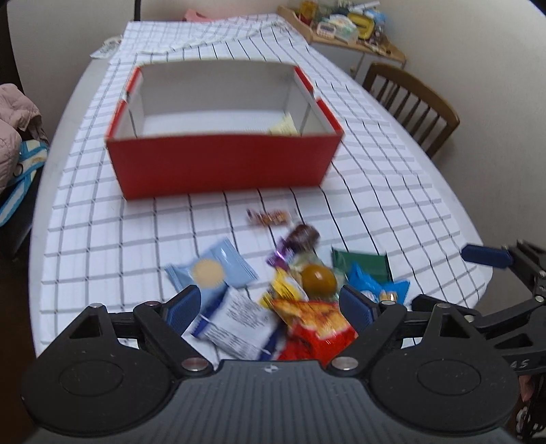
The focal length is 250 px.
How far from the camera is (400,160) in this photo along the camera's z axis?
0.48m

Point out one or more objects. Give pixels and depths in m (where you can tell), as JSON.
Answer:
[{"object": "white packet", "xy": [235, 322], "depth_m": 0.239}, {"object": "corner shelf", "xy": [323, 40], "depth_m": 0.819}, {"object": "red chips bag", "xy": [314, 327], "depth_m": 0.206}, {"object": "small bar", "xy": [270, 217], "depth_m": 0.324}, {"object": "round brown sweet", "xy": [319, 278], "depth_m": 0.273}, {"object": "green packet", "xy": [362, 265]}]

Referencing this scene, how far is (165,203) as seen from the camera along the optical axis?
0.32 metres

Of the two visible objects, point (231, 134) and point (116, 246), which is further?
point (116, 246)

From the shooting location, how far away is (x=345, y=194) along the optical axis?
38.7cm

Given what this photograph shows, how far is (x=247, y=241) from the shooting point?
1.026ft

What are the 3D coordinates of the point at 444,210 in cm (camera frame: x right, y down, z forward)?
(34.9, -3.4, 42.5)

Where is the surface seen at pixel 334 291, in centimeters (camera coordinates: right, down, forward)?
(7.3, 7.2, 27.7)

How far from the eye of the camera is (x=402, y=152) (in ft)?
1.63

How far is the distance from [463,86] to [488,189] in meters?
0.48

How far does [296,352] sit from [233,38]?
0.95 m

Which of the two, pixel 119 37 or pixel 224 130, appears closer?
pixel 224 130

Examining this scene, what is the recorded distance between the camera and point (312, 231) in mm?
309

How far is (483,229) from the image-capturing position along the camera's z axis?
881mm

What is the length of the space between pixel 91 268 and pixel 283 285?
0.746ft

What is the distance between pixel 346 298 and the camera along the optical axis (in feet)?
0.41

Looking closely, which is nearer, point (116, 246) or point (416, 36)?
point (116, 246)

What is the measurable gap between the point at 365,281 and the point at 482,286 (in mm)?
302
